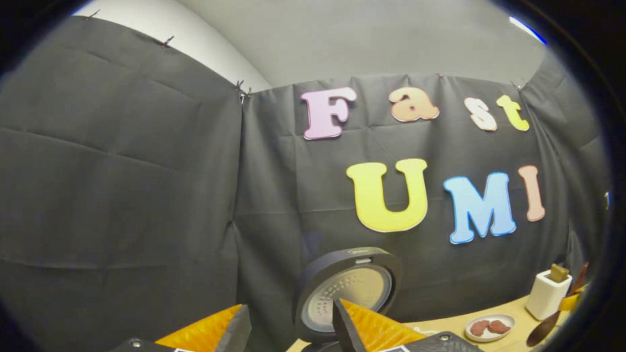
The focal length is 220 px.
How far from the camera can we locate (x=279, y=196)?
94.9 cm

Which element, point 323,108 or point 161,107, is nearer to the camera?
point 161,107

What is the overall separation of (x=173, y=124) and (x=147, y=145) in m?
0.179

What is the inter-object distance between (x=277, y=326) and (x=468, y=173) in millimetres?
1215

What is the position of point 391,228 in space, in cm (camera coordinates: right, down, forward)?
(32.4, 23.2, 80.3)

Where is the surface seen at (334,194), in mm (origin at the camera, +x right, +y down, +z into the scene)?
(94, 90, 909)

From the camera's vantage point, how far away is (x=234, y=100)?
3.874 feet

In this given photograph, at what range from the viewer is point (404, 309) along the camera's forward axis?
2.154 feet

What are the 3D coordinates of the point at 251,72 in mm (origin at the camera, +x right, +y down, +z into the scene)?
(-820, -1687, 2602)

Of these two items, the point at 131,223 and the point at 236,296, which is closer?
the point at 131,223

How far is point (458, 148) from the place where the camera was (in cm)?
87.7

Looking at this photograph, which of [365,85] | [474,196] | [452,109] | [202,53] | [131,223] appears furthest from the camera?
[202,53]

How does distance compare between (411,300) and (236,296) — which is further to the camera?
(236,296)

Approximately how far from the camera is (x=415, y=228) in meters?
0.788

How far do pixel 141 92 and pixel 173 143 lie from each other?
292 millimetres

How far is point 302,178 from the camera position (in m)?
0.965

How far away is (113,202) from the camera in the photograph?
424 millimetres

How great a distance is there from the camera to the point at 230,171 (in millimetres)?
979

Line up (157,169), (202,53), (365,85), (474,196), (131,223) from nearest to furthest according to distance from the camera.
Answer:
(131,223) < (157,169) < (474,196) < (365,85) < (202,53)

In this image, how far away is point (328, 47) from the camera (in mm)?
2333

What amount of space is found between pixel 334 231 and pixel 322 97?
0.828m

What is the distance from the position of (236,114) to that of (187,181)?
0.606 meters

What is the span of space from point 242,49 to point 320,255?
293.8 centimetres
